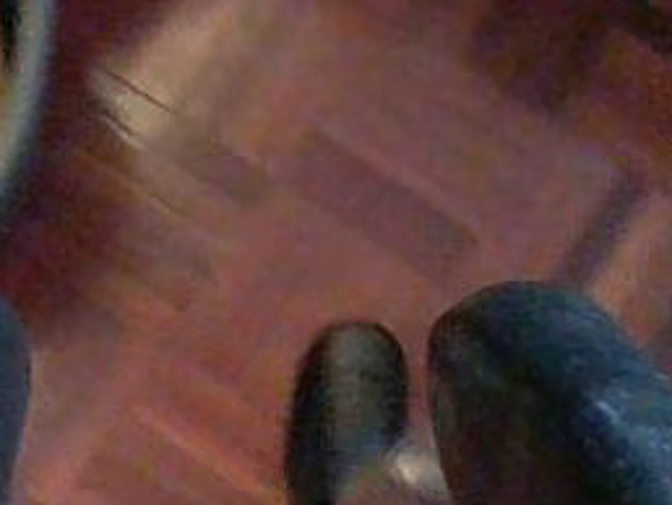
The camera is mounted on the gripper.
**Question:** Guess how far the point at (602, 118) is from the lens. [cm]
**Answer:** approximately 69.6 centimetres

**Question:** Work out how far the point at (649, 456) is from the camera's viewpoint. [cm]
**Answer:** approximately 7.3 centimetres

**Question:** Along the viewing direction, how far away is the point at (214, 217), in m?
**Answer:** approximately 0.654 metres

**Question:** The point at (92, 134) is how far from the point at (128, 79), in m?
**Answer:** approximately 0.041 metres

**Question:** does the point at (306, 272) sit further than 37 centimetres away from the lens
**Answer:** yes

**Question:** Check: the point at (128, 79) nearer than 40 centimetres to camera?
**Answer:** no

